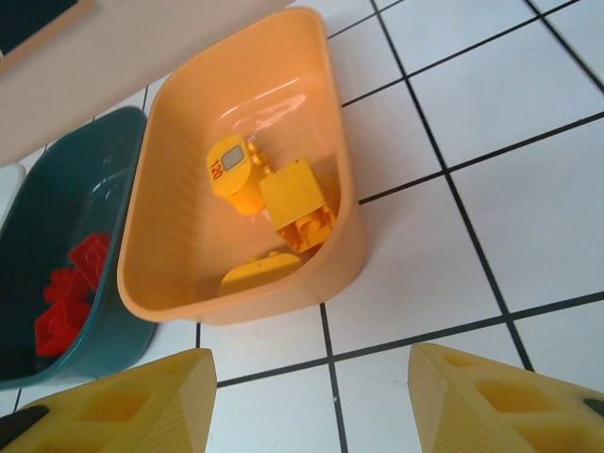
If I drew a straight line from point <327, 397> to the orange tray at <142, 237>, how long would it be? Roughly is fine. Reply in plain English. Answer: They're about 16 centimetres apart.
How far is point <262, 92> from me, looking through this camera? Roughly is fine. Reply in plain English. Answer: Roughly 35 centimetres.
Give the depth of the square yellow block at <297, 193> relative to the camera. Roughly is fine. Reply in plain English. Answer: It's 20 centimetres away.
Quick one: depth of the orange tray at <142, 237>? Roughly is fine. Reply in plain English. Answer: That's 26 centimetres.
How far do you reckon point <367, 58> is from the square yellow block at <297, 193>? Roughly is fine. Reply in plain English. Answer: roughly 19 centimetres
Tell me the distance between the camera and point <180, 283>. Roughly is fine. Reply in plain English. Answer: 28 centimetres, roughly.
Say the depth of point <275, 32>. Roughly is fine. Reply in plain English. Answer: Depth: 31 centimetres.
So how much further back is point <166, 325> than point <327, 397>, then? Roughly is fine. Reply in plain English. Answer: by 8 centimetres
